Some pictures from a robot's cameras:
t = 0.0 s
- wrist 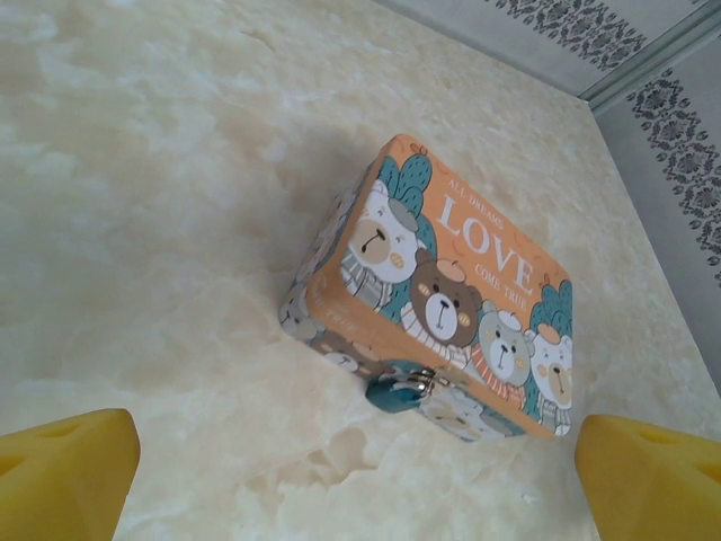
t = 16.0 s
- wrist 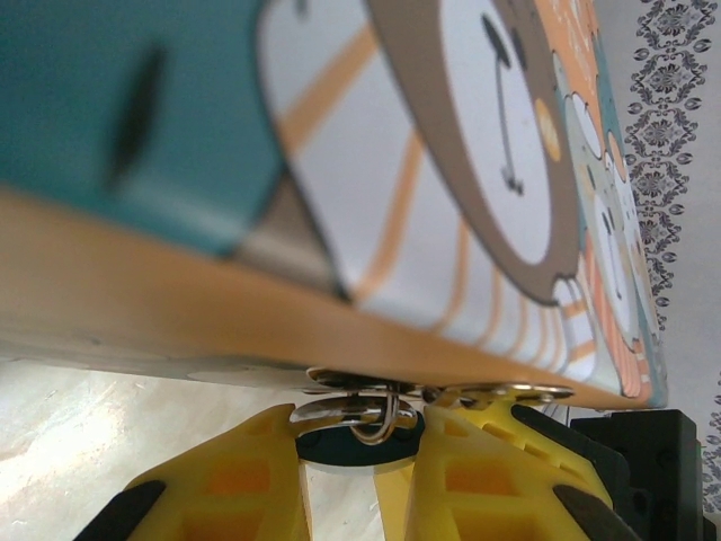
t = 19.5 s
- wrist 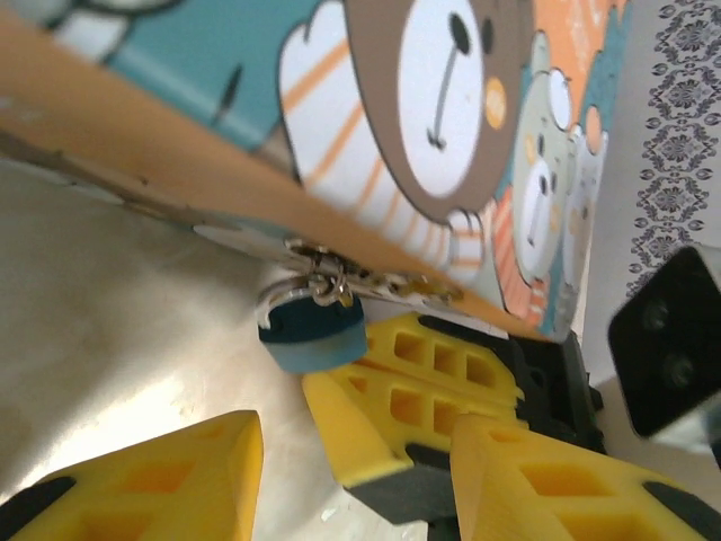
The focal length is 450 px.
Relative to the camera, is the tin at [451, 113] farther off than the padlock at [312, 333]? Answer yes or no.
No

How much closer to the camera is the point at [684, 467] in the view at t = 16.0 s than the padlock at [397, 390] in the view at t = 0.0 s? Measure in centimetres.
12.4

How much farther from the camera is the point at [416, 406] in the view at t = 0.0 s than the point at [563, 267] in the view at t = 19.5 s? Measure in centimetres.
15.0

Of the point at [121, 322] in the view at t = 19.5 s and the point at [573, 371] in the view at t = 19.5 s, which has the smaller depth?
point at [121, 322] in the view at t = 19.5 s

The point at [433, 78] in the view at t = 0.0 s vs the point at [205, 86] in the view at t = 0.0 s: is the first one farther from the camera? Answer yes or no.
Yes

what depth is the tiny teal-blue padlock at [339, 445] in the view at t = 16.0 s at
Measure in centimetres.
7.6

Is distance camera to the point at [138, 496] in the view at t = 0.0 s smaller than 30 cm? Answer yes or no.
Yes

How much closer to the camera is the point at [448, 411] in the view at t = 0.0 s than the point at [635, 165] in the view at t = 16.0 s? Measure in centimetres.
26.3

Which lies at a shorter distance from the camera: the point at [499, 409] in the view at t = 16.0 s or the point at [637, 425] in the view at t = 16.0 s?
point at [499, 409] in the view at t = 16.0 s

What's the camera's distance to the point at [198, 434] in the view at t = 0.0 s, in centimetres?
21.5

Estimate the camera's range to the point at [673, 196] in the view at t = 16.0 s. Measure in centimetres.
52.7

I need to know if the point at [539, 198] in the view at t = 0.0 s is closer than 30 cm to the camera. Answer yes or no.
No

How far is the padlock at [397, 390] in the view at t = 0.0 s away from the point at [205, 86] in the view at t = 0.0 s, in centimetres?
23.6

